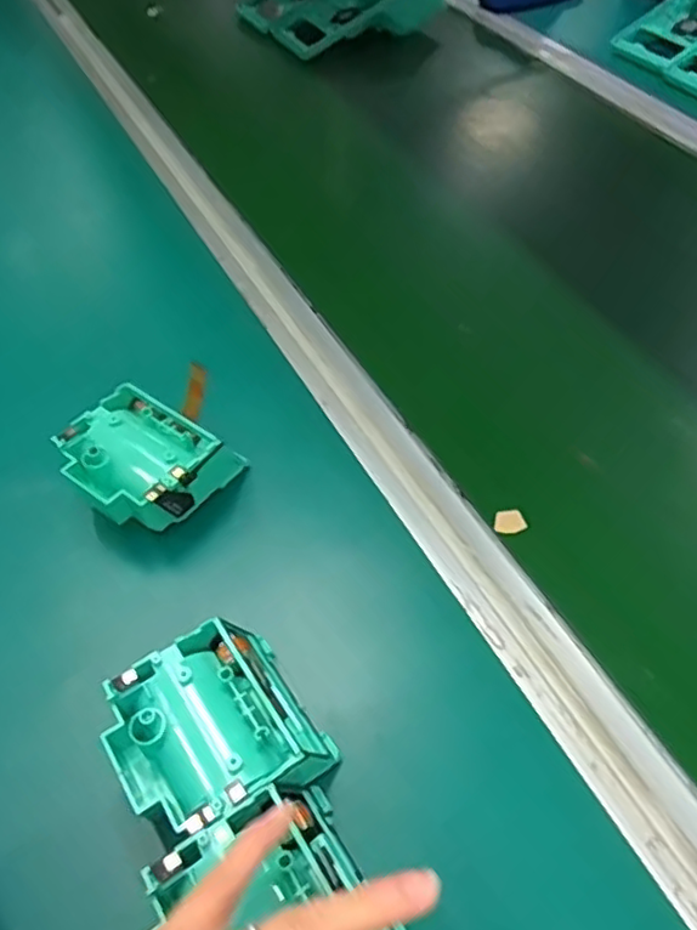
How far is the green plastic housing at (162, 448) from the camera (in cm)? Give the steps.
Edges: (100, 400), (195, 511)
Actual size ≈ 8.1 cm
Apparent size = √((195 - 100)² + (511 - 400)²) = 146 px
Focal length ≈ 730 px
Distance = focal length × actual size / apparent size = 730 × 8.1 / 146 = 40.5 cm
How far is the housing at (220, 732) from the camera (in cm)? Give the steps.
Edges: (123, 791), (293, 693)
Actual size ≈ 8.2 cm
Apparent size = √((293 - 123)² + (791 - 693)²) = 196 px
Distance = focal length × actual size / apparent size = 730 × 8.2 / 196 = 30.5 cm
